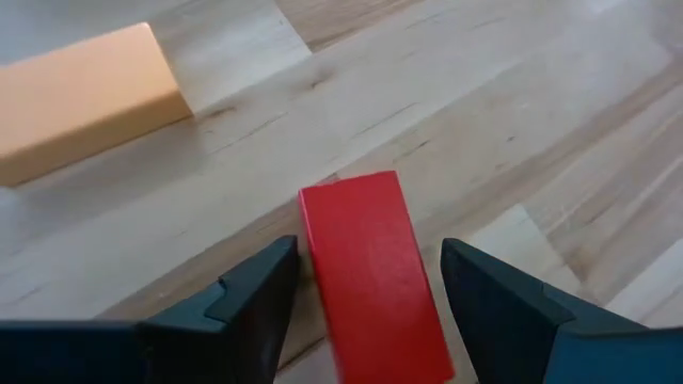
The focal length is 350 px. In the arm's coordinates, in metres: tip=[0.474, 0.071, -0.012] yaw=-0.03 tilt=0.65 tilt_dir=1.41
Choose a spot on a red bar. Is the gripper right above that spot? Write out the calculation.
Red bar: at (372, 278)
Going straight down, the gripper lands at: (375, 255)
Error right in the picture ≈ -0.004 m
Error up in the picture ≈ -0.008 m
Picture right, in the arm's axes = (cos(yaw), sin(yaw)) = (cos(-0.03), sin(-0.03)) = (1.000, -0.030)
Picture up, in the arm's axes = (-sin(yaw), cos(yaw)) = (0.030, 1.000)
Move = error right · picture right + error up · picture up = -0.004 · (1.000, -0.030) + (-0.008) · (0.030, 1.000) = (-0.004, -0.008) m
New position = tip + move = (0.474, 0.071) + (-0.004, -0.008) = (0.470, 0.063) m
Distance to move = √((-0.004)² + (-0.008)²) = 0.009 m
Lined up (within 0.02 m)? 0.009 < 0.02, so yes
